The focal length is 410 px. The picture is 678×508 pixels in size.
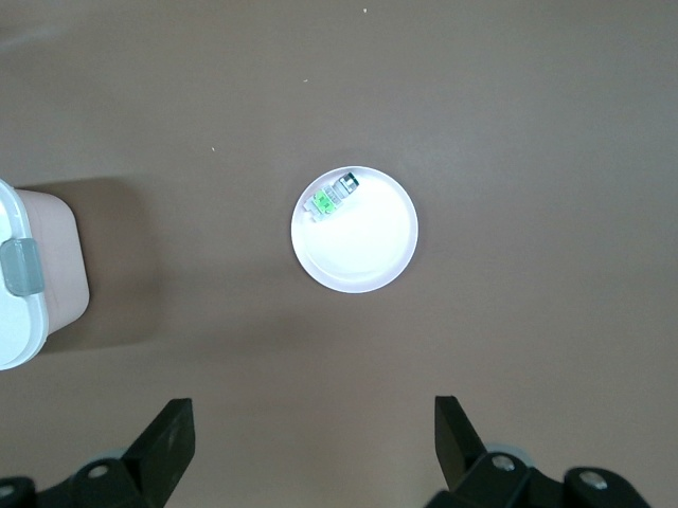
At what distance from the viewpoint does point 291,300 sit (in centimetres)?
62.8

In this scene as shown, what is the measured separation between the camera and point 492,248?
61.4 cm

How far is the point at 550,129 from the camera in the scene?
594 millimetres

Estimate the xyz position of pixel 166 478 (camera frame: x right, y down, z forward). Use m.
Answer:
(-0.054, 0.069, 0.126)

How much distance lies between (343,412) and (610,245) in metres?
0.481

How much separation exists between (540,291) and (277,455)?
488 millimetres

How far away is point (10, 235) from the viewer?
1.525 feet

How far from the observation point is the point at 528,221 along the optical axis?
0.609 m

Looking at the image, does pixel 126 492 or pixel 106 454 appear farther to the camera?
pixel 106 454

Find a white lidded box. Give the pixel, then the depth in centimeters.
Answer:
(25,329), 47.7 centimeters

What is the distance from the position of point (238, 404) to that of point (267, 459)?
103mm

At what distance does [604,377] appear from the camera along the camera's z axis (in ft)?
2.078

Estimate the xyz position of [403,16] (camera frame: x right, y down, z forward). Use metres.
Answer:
(0.088, -0.342, 0.580)

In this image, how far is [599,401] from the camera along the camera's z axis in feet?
2.093

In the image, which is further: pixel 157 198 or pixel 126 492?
pixel 157 198

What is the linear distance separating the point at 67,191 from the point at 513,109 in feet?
2.209

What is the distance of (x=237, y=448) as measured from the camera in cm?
65.4

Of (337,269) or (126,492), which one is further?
(337,269)

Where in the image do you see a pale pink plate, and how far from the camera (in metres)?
(370,255), 0.616 metres
